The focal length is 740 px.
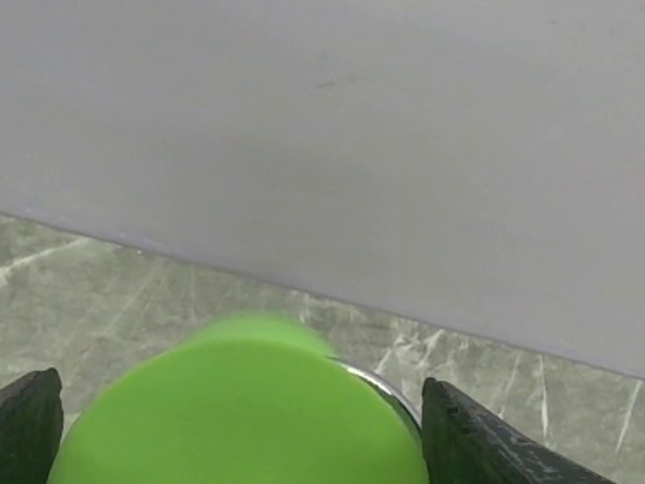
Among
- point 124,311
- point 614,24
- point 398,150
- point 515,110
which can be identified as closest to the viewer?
point 614,24

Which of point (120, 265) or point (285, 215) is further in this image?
point (120, 265)

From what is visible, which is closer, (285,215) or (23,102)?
(23,102)

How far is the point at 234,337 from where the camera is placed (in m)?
0.13

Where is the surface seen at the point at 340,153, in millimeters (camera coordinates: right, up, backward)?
(8, 45, -391)

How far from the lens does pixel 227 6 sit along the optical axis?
31.1cm

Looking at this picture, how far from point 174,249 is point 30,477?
0.39 meters

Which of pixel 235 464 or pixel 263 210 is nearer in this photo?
pixel 235 464

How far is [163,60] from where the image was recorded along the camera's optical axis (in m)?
0.35

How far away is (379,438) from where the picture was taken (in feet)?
0.43

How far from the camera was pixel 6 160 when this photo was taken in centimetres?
43.5

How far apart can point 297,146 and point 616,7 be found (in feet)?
0.53

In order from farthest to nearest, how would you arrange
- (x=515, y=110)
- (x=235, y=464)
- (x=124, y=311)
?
(x=124, y=311) > (x=515, y=110) > (x=235, y=464)

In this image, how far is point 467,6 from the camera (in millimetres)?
295

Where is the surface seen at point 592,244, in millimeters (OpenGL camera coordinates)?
(154, -2, -437)

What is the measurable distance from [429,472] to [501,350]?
452 millimetres

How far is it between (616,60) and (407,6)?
88 mm

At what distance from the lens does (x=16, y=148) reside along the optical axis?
424 mm

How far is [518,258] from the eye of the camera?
463 millimetres

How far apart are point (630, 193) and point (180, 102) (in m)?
0.23

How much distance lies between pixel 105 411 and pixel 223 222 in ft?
1.13

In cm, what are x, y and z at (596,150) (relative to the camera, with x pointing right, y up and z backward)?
(12.8, 4.2, -36.2)

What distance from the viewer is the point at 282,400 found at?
13.0cm
